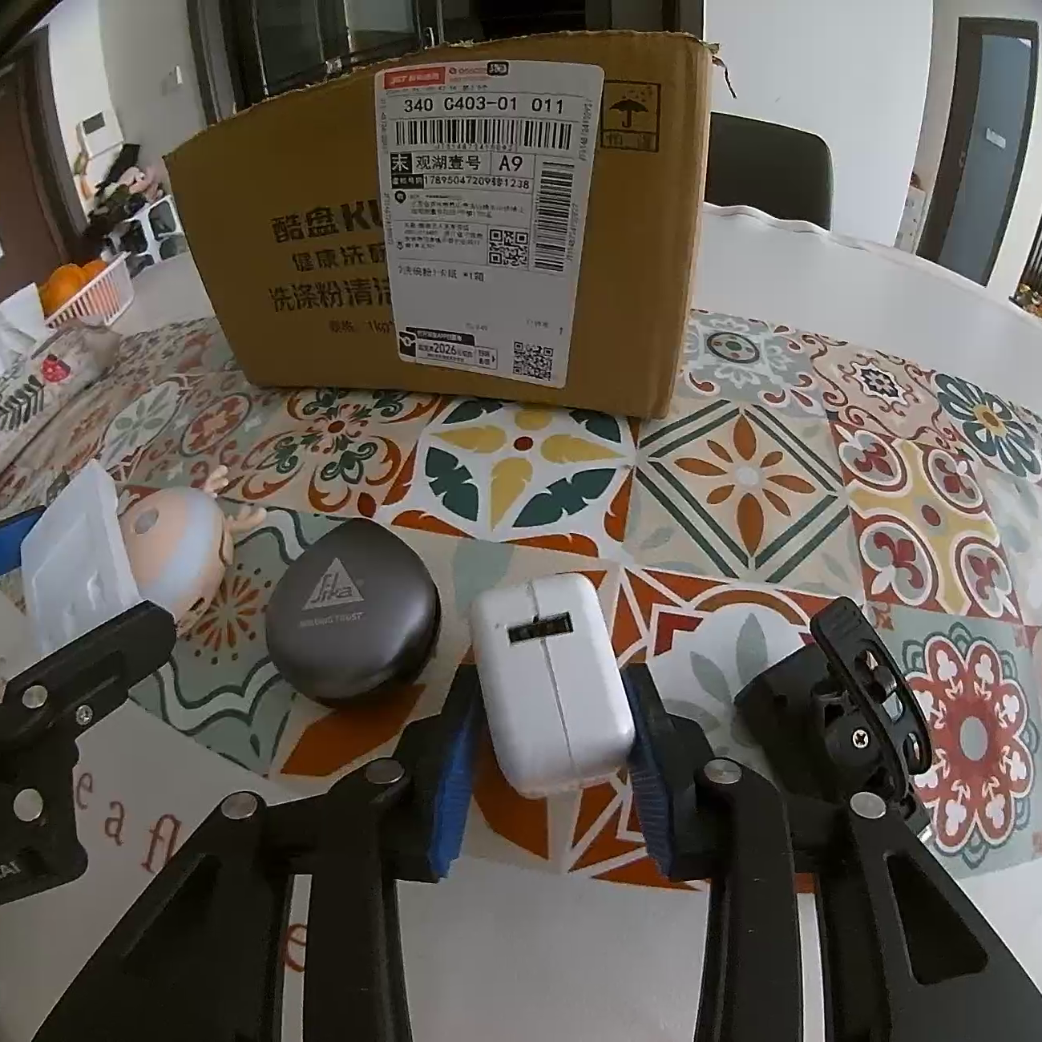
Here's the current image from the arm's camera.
(1) Shove the white charger block at pixel (553, 681) toward the pink round deer toy: does it go left or right in this picture?
Solution: Left
(2) Were this image turned on its side counterclockwise, would the white charger block at pixel (553, 681) be shown above or below the pink round deer toy?
Solution: Above
